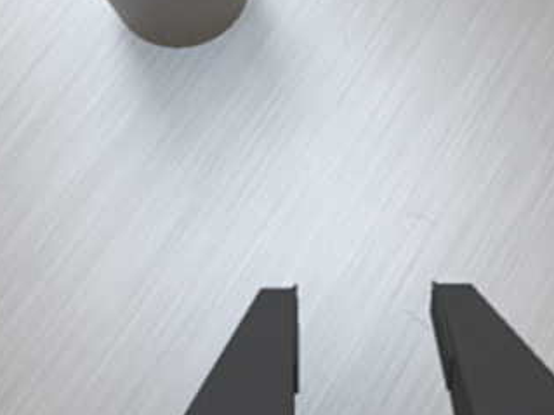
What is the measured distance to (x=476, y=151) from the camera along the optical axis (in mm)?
247

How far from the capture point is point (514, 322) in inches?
9.18

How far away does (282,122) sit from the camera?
25.1 centimetres

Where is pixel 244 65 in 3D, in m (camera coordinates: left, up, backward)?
(0.012, 0.051, -0.257)

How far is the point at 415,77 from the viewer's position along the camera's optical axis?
254mm

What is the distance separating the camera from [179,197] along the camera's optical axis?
0.805 ft

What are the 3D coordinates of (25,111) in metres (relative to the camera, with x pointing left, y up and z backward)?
(0.088, 0.034, -0.254)

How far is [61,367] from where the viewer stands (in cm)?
23.3

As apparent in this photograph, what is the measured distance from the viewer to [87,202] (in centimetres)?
24.6

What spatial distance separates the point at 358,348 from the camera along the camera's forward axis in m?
0.232

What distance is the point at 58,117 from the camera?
0.831 feet

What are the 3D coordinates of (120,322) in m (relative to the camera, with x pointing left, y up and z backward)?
(0.050, -0.037, -0.236)
